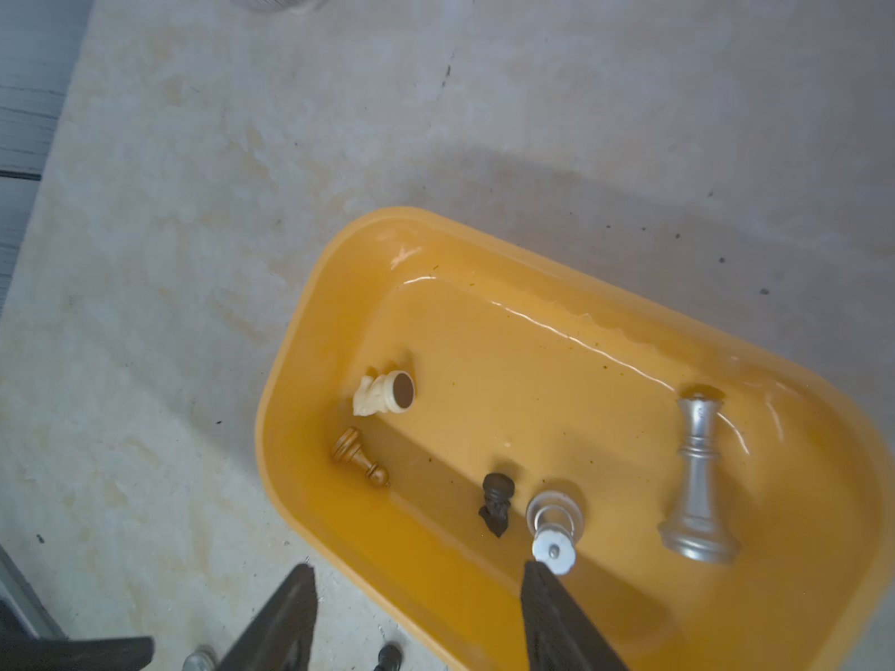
Prompt: left or right to line up w/ the gold pawn?
Response: left

Prompt: left or right to line up w/ the black knight at pixel 497,502?
Response: right

Prompt: left or right to line up w/ the cream knight at pixel 382,394?
Response: left

Prompt: left or right to line up w/ the storage box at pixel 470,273?
Response: right

Prompt: Determine if the end effector, advanced 290 millimetres along its pointing direction, would still be short of the gold pawn.
Response: no

